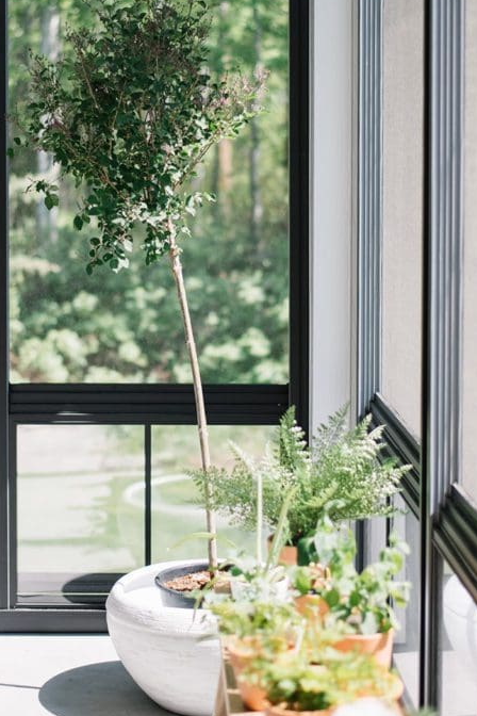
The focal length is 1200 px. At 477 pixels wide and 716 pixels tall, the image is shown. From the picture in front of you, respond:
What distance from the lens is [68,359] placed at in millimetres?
4201

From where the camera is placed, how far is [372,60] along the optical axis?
151 inches

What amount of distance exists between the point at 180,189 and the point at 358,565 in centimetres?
134

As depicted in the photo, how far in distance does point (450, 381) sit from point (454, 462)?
18 centimetres

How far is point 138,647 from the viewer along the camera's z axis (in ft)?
11.3

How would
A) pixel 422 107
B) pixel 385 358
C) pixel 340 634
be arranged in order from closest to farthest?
1. pixel 340 634
2. pixel 422 107
3. pixel 385 358

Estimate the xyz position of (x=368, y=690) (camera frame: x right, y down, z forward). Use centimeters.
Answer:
(23, 58, 217)

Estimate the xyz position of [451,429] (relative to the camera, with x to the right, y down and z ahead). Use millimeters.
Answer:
(464, 156, 2654)

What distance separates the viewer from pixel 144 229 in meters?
4.14

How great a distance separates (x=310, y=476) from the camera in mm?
3092

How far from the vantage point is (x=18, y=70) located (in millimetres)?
4089

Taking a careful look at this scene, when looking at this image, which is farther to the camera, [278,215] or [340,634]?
[278,215]

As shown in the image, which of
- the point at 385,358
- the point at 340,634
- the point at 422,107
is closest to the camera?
the point at 340,634

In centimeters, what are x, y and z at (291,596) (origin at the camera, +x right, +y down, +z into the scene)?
(12, 54, 277)

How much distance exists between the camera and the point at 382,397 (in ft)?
12.5

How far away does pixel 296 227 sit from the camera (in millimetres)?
4130

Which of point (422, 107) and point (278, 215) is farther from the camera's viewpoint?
point (278, 215)

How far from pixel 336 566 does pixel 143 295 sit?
6.24 ft

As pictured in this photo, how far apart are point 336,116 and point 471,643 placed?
2023 mm

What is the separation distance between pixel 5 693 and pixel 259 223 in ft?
5.69

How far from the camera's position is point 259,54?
4.08 m

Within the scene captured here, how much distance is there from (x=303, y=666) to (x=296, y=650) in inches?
10.6
